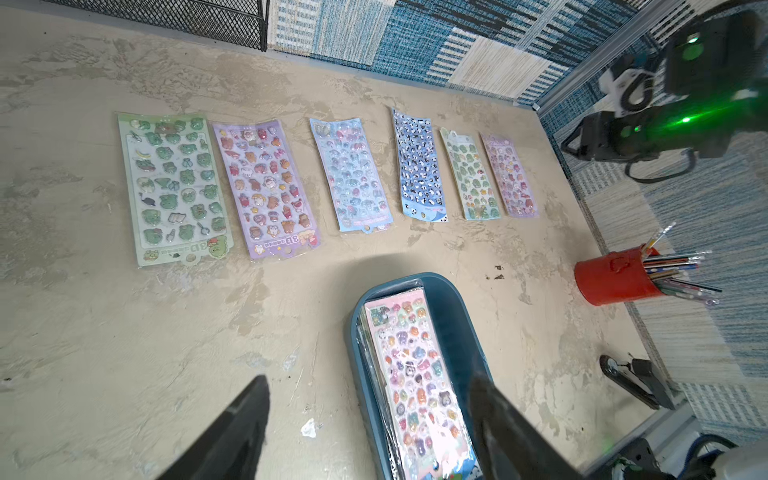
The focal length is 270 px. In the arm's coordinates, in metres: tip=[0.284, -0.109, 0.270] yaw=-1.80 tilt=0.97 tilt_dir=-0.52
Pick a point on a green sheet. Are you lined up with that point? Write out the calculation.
Green sheet: at (177, 187)
Where the gripper would land if lowered vertically: (286, 374)
Error right in the image ≈ -0.155 m
Error up in the image ≈ 0.195 m
Image right, in the arm's axes = (cos(yaw), sin(yaw)) = (cos(-1.80), sin(-1.80)) = (-0.227, -0.974)
Image up, in the arm's axes = (-sin(yaw), cos(yaw)) = (0.974, -0.227)
Move = error right × image right + error up × image up = -0.155 × (-0.227, -0.974) + 0.195 × (0.974, -0.227) = (0.225, 0.107) m
New position = tip + move = (0.284, -0.109) + (0.225, 0.107) = (0.509, -0.002) m
Length of the move = √(0.225² + 0.107²) = 0.249 m
Lined up (within 0.02 m)? 0.249 ≥ 0.02, so no
